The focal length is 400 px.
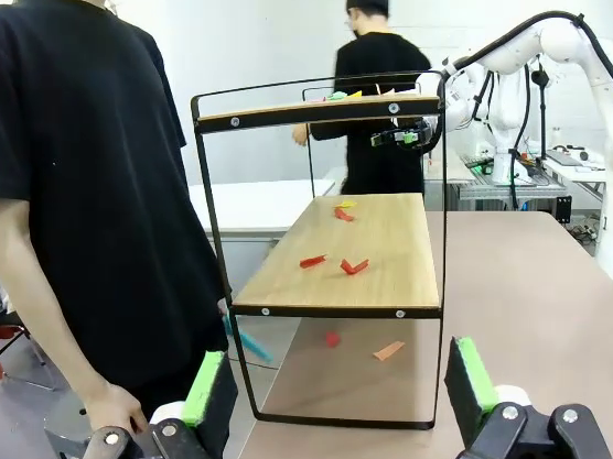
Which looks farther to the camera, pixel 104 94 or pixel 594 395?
pixel 104 94

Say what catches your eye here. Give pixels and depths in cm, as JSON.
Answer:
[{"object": "white wall", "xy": [265, 31], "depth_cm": 326.3}]

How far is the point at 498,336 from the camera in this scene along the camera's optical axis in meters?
0.528

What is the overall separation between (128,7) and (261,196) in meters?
1.255

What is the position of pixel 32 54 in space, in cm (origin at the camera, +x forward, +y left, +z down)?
(37.9, 34.0, -22.1)

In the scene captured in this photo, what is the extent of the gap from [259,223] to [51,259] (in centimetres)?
76.6

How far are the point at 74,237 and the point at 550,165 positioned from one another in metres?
2.285

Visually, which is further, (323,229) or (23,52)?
(323,229)

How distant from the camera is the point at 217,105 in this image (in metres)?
2.285

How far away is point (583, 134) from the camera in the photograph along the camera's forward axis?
2.984m

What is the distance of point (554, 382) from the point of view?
0.412 metres

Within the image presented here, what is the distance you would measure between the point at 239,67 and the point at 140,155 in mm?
2368

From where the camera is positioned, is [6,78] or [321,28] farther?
[321,28]

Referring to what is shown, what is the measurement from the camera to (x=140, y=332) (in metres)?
0.530

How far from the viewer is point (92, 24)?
0.468 metres

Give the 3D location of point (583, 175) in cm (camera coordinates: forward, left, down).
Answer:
(172.4, -144.6, -30.1)

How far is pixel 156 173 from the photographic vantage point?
1.900 ft

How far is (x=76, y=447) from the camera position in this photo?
0.818m
